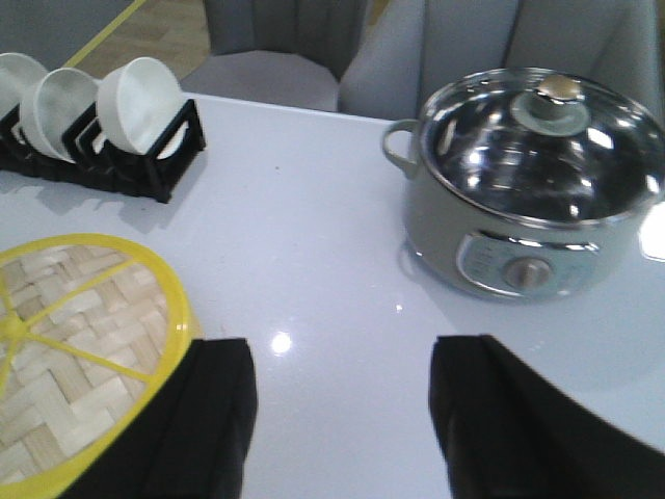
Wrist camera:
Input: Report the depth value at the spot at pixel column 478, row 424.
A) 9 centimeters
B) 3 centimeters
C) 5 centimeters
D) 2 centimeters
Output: A) 9 centimeters
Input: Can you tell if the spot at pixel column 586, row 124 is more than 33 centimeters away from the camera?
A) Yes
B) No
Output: A) Yes
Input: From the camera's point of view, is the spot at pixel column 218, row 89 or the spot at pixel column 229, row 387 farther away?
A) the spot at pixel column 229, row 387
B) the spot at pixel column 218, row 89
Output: B) the spot at pixel column 218, row 89
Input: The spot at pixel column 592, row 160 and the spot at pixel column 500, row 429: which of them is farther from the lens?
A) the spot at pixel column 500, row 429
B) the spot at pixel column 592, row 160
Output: B) the spot at pixel column 592, row 160
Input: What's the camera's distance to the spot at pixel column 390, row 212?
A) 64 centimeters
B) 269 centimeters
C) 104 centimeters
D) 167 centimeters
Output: A) 64 centimeters
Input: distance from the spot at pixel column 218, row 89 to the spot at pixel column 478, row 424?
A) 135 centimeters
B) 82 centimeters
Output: A) 135 centimeters
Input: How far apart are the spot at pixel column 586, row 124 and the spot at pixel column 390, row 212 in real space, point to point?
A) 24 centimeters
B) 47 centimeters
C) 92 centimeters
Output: A) 24 centimeters
